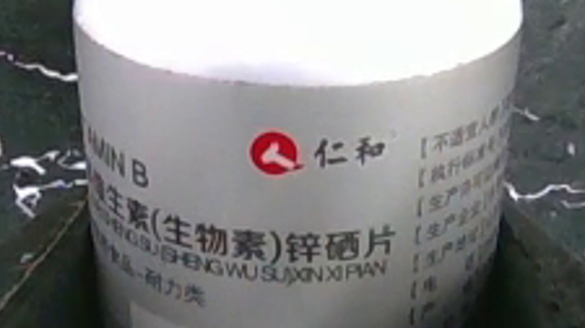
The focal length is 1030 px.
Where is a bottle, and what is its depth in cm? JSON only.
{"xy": [295, 45], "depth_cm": 9.5}
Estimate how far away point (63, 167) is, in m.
0.170
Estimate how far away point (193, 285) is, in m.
0.106
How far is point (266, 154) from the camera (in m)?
0.098
